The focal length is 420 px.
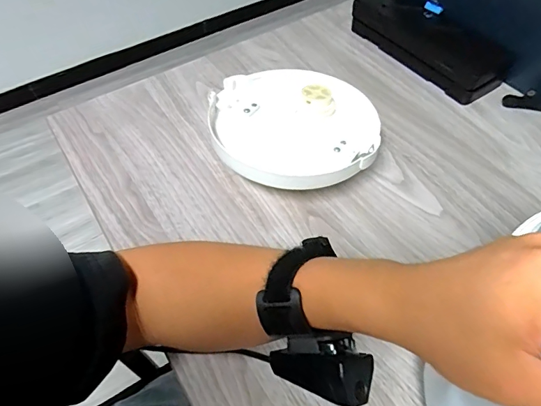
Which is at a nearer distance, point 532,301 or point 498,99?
point 532,301

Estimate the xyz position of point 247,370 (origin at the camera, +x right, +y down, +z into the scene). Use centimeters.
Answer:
(-2.2, 15.5, 39.5)

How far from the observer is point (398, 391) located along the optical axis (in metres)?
0.382

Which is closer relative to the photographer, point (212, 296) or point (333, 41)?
point (212, 296)

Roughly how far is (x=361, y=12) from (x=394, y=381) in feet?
1.851

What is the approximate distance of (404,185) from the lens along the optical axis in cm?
51.9

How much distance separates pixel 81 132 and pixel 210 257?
0.376 m

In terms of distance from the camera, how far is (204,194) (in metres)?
0.511

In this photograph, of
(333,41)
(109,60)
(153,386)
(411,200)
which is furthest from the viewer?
(109,60)

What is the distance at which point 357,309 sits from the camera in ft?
0.739

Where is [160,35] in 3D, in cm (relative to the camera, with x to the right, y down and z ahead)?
(-47.3, -72.3, 181.2)

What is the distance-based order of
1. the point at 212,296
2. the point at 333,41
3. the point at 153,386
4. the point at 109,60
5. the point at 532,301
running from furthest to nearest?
the point at 109,60 > the point at 333,41 > the point at 153,386 > the point at 212,296 > the point at 532,301

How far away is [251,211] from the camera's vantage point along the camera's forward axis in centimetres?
50.1

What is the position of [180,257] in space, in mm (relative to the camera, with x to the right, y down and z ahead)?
(-66, 40, 314)

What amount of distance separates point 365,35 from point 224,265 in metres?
0.549

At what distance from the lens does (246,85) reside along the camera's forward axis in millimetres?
567

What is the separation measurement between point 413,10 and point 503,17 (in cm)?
13.0

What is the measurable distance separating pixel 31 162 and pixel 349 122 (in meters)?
1.402

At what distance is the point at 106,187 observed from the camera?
0.519 meters

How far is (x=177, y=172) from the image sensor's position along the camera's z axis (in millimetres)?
534

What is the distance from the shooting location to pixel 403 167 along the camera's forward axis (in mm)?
533

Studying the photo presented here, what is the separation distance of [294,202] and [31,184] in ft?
4.303

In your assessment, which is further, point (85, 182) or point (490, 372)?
point (85, 182)
